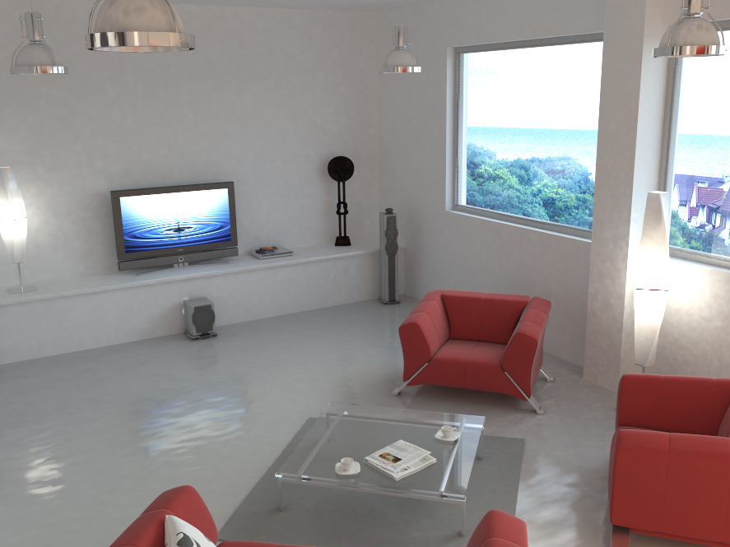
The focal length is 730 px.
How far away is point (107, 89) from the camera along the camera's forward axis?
25.4ft

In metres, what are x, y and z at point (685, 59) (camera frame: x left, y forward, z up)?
(-2.47, 5.62, 1.65)

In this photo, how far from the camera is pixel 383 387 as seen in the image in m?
6.47

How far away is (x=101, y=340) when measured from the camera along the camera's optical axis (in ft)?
25.1

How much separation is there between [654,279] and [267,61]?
5.18 metres

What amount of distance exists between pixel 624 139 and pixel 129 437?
4.53 m

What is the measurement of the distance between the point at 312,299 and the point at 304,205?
123cm

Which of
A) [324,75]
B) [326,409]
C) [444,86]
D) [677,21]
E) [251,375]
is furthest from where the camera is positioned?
[324,75]

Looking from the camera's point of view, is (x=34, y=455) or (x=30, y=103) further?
(x=30, y=103)

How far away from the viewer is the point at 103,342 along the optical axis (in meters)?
7.66

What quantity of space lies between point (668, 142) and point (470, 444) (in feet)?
9.77

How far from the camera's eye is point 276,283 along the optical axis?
8.52 meters

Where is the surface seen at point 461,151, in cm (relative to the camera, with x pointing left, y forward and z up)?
(-108, 821, 137)

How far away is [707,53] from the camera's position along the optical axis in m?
3.90

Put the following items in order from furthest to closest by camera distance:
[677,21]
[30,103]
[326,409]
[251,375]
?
1. [30,103]
2. [251,375]
3. [326,409]
4. [677,21]

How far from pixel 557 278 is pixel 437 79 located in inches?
108

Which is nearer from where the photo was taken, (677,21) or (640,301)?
(677,21)

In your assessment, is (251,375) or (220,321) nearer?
(251,375)

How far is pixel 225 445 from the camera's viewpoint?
5450mm

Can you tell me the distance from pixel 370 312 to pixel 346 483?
4394 millimetres

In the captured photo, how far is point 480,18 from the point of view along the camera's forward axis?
7.44 m

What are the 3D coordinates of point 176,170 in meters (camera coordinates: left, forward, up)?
(2.13, 8.28, 1.16)

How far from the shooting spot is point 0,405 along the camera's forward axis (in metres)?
6.25
